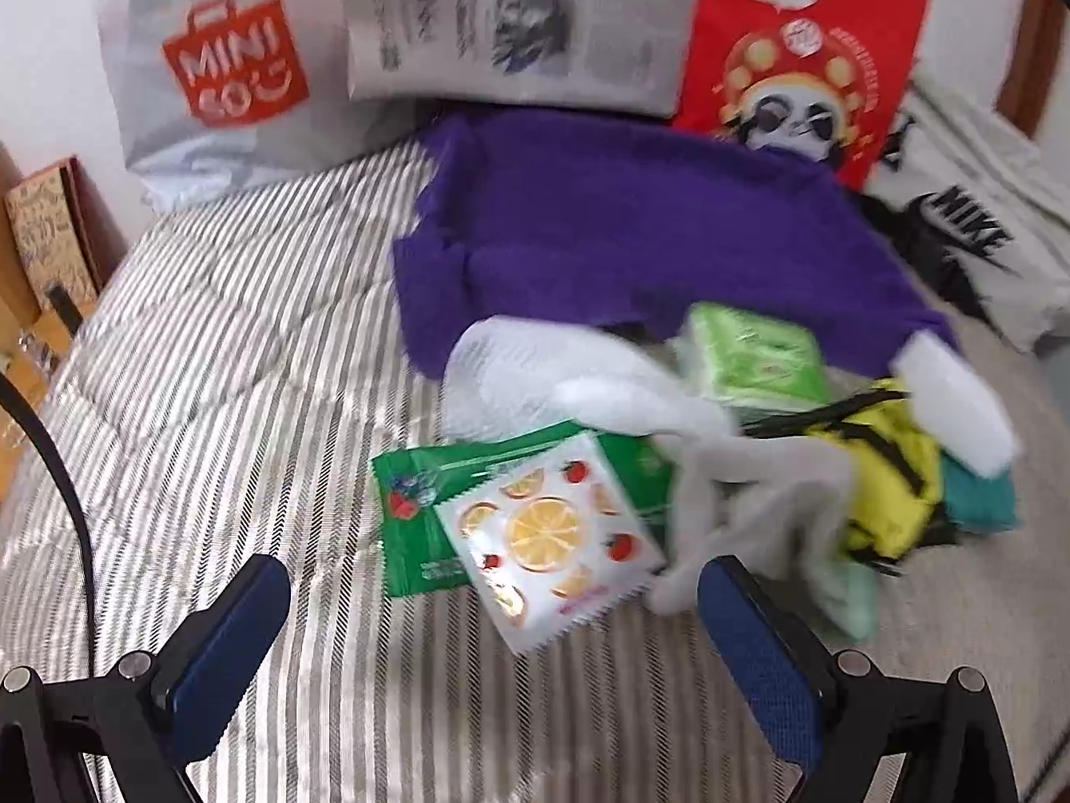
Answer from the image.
For a two-finger grasp, how wide is the fruit-print packet at (550, 540)? (Unit: m) Format: JSON
=> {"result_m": 0.06}
distance the newspaper at (465, 20) and the fruit-print packet at (550, 540)
(Unit: m) Format: JSON
=> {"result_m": 0.35}
In terms of distance to the camera, which is greater: the purple towel at (550, 215) or the grey-white cloth at (225, 399)? Format: JSON
=> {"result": "purple towel"}
